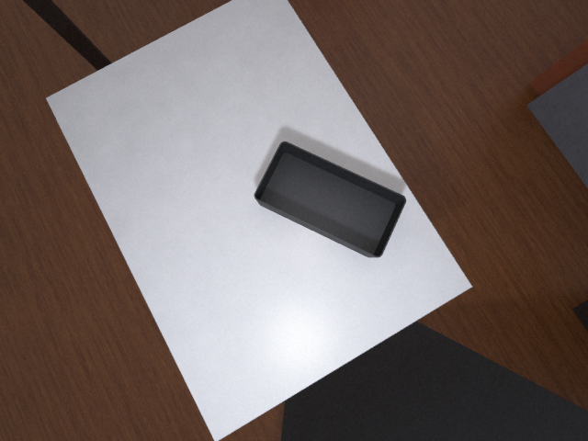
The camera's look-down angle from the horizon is 82°.
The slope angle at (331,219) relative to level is 0°.
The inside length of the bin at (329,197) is 25.7cm.
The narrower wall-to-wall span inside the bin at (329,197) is 12.2cm.
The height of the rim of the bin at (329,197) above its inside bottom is 5.6cm.
